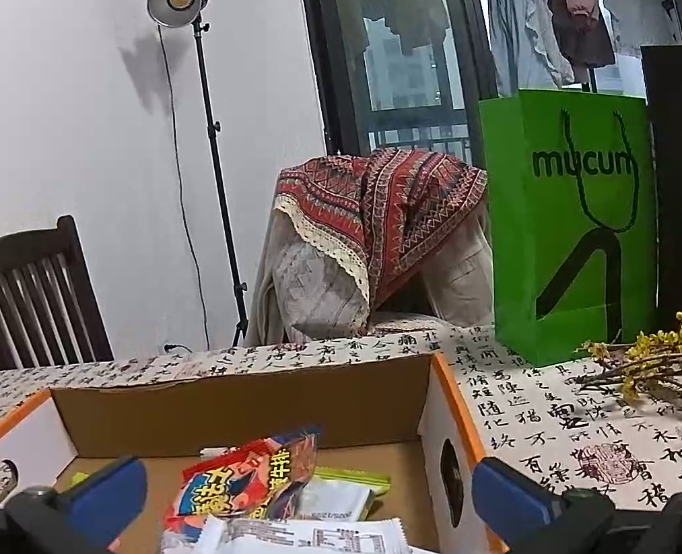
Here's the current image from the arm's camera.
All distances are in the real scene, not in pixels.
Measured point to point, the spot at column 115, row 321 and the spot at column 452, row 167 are ninety-nine centimetres apart.
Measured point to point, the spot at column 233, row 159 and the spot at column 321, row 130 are thirty-six centimetres apart.
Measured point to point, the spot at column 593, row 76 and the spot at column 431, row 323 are three hundred five centimetres apart.
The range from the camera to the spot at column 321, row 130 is one hundred eighty-three centimetres.
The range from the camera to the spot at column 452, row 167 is one hundred fourteen centimetres.
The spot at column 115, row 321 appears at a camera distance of one hundred thirty-three centimetres.
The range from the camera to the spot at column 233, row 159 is one hundred seventy centimetres.
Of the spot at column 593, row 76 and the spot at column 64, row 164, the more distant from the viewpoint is the spot at column 593, row 76.
